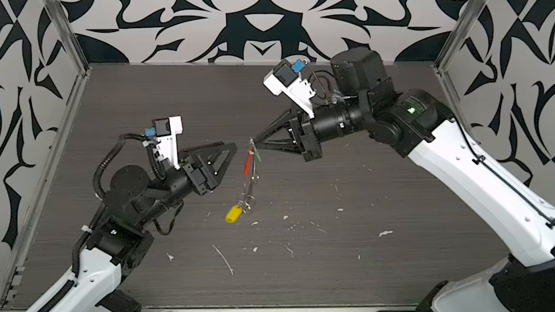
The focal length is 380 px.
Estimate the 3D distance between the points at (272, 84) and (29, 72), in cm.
74.1
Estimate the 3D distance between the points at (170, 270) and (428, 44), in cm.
101.3
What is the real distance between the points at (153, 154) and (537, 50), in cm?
88.6
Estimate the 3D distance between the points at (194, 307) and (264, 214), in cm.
25.0
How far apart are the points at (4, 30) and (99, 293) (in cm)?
67.3
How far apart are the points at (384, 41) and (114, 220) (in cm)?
96.4
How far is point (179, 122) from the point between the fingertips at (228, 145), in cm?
10.6
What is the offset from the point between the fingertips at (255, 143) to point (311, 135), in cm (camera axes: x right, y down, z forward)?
7.9, -1.9, -7.0
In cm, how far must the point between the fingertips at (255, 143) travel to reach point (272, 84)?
11.2
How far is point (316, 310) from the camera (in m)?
0.784
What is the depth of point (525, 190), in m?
0.443
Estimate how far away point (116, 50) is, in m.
1.231
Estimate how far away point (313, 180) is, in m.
0.969
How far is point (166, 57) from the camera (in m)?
1.256
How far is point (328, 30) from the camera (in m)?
1.180
